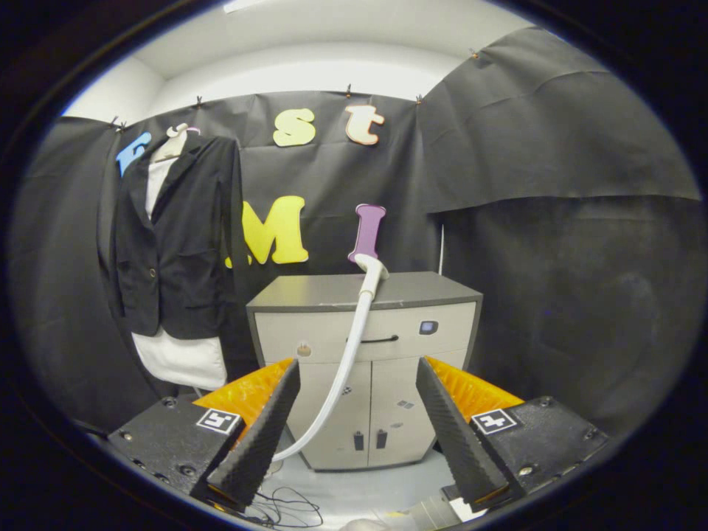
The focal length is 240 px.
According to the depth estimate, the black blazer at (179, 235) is 0.472 m from the camera.
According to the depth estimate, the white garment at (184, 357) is 0.495 m from the camera.
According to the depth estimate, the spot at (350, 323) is 0.471 m from the camera.
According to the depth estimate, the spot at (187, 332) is 0.490 m from the camera.
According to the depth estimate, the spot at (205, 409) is 0.065 m from the camera.
